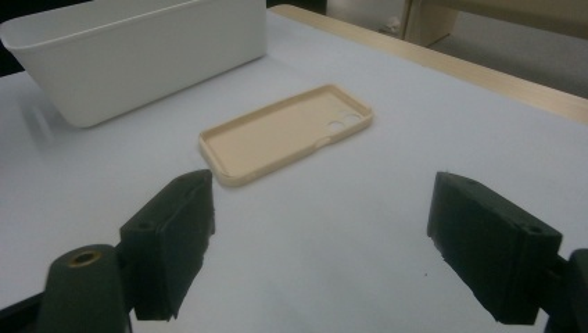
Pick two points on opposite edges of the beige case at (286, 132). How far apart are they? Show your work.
True size ≈ 17.2 cm
Edge pixels: (209, 164), (362, 102)
Apparent size = sqrt((362 - 209)^2 + (164 - 102)^2) = 165 px
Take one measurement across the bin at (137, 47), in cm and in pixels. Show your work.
True size ≈ 25.7 cm
Edge pixels: (33, 76), (265, 24)
Apparent size = sqrt((265 - 33)^2 + (76 - 24)^2) = 238 px
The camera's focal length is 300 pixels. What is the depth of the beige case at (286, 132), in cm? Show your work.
Depth = focal length * true size / apparent size = 300 * 17.2 / 165 = 31.3 cm
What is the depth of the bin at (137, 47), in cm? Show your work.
Depth = focal length * true size / apparent size = 300 * 25.7 / 238 = 32.4 cm
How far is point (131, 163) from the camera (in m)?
0.287
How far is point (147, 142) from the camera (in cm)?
30.8
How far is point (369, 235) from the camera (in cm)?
21.9
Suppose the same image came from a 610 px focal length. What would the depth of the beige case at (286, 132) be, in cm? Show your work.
Depth = focal length * true size / apparent size = 610 * 17.2 / 165 = 63.6 cm
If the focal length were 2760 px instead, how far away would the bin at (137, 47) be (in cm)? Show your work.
Depth = focal length * true size / apparent size = 2760 * 25.7 / 238 = 298.0 cm
